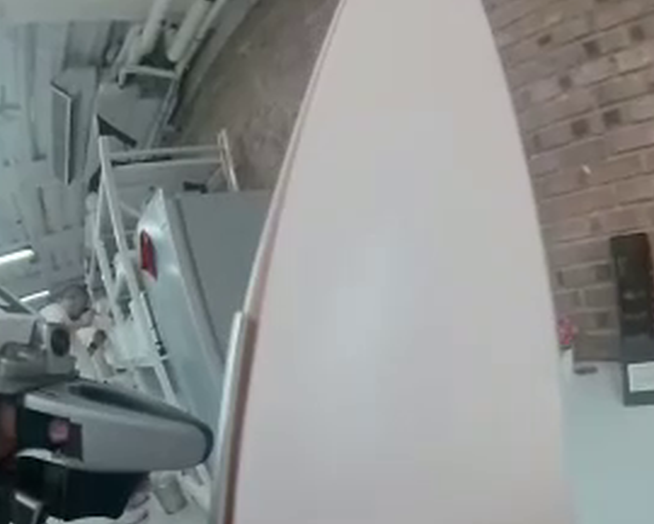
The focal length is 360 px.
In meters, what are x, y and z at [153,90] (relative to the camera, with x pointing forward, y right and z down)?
(2.205, -1.050, -1.044)

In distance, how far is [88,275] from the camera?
290.1cm

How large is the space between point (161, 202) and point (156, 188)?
0.84m

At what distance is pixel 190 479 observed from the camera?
2.02 m

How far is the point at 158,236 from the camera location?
3.936 ft

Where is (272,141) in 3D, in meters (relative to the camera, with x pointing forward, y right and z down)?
(1.718, -0.251, -0.540)

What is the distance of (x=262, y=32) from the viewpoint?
5.505 ft

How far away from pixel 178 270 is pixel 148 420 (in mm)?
1007

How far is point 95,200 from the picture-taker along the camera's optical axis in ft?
8.06

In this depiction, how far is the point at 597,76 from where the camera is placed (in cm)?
69.2

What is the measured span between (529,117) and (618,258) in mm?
415

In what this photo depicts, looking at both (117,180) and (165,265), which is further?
(117,180)

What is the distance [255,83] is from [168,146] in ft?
4.34

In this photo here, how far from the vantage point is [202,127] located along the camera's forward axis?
7.517 ft

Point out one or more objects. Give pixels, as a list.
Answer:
- folder (403, 352)

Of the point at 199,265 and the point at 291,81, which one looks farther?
the point at 291,81

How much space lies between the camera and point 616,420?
0.46 m

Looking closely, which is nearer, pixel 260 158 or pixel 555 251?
pixel 555 251
